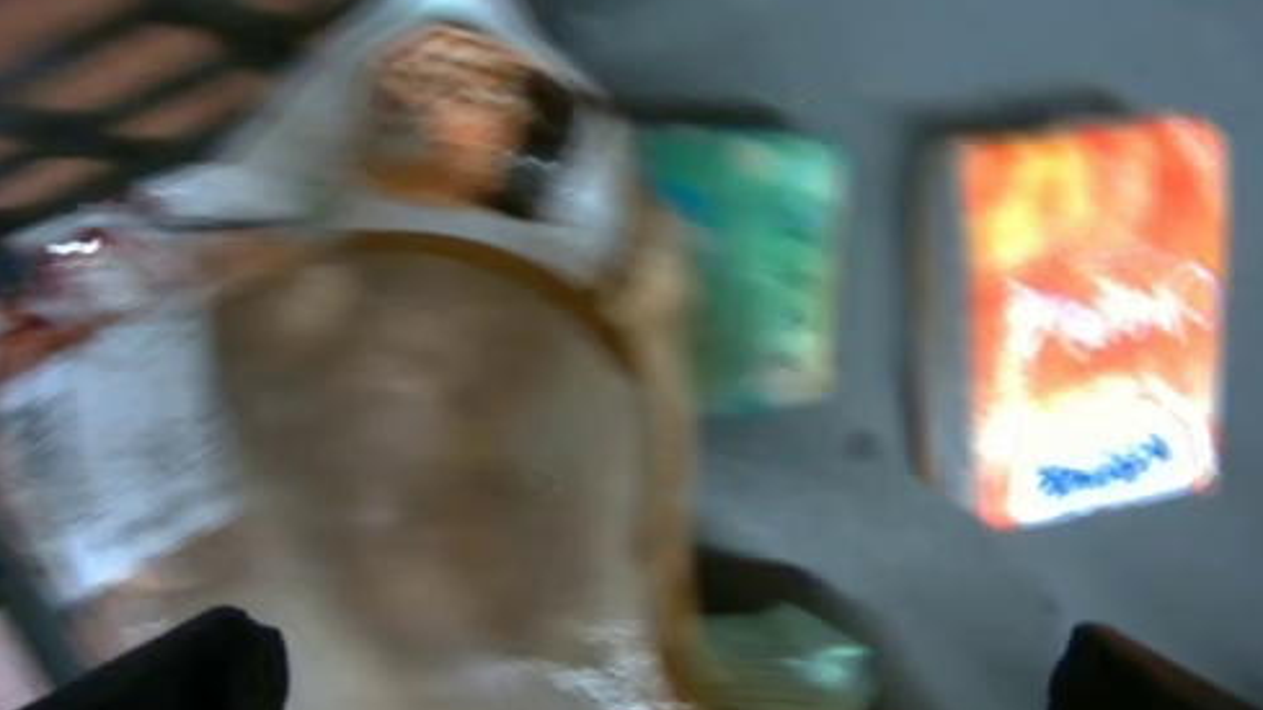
How far away does the orange snack bag sit from the point where this was shot?
A) 24.8 centimeters B) 15.6 centimeters
B) 15.6 centimeters
Before I do anything, I need to know how wide the orange snack bag is.
A) 2.6 centimeters B) 5.0 centimeters
B) 5.0 centimeters
Estimate the actual length of the orange snack bag.
A) 7.4 centimeters B) 3.9 centimeters C) 14.3 centimeters D) 27.4 centimeters
A) 7.4 centimeters
